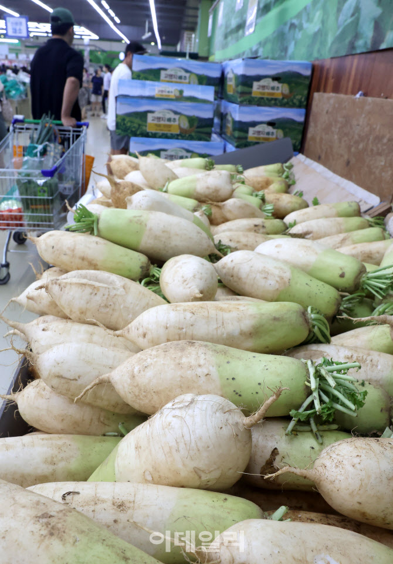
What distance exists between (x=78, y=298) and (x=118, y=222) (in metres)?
0.57

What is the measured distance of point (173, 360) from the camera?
131 cm

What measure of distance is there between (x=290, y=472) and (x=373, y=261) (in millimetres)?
1536

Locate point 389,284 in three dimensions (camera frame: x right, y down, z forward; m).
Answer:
(0.90, 0.01, 1.90)

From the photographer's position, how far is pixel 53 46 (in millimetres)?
5055

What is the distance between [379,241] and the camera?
2473mm

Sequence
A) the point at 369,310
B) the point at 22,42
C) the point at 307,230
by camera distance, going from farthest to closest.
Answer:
the point at 22,42 → the point at 307,230 → the point at 369,310

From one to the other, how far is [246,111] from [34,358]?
165 inches

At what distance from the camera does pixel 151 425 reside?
1176 mm

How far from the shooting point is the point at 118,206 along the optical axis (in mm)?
2902

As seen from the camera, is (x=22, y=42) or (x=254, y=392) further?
(x=22, y=42)

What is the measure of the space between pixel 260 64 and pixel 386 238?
3.04 metres

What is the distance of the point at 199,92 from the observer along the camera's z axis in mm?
5168

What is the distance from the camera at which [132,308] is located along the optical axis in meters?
1.82

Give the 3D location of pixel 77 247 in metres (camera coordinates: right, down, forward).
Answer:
(-0.61, -0.17, 2.07)

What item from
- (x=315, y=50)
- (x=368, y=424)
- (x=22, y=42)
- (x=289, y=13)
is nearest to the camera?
(x=368, y=424)

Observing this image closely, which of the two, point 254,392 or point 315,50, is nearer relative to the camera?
point 254,392

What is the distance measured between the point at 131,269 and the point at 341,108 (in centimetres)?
299

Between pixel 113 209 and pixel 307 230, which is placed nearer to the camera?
pixel 113 209

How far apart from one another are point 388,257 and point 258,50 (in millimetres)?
7086

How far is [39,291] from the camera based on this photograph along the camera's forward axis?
201 cm

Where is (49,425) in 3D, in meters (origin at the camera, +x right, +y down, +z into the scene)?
(-0.54, 0.53, 1.49)

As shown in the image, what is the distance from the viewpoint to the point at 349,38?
3.94 m
